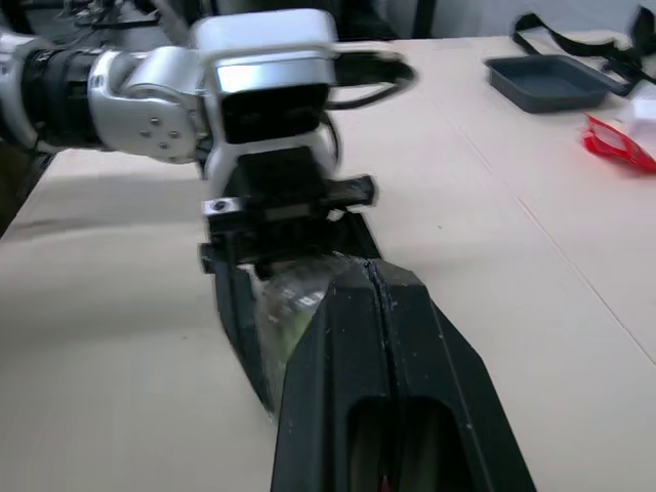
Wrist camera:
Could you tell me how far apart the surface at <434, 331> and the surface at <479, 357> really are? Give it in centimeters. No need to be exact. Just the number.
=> 1
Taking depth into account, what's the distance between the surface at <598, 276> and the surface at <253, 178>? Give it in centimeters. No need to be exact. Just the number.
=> 27
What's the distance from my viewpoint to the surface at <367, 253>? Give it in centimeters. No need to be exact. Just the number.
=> 18
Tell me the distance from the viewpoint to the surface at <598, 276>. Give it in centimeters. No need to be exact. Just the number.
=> 30
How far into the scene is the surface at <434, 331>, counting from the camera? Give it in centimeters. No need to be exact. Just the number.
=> 7
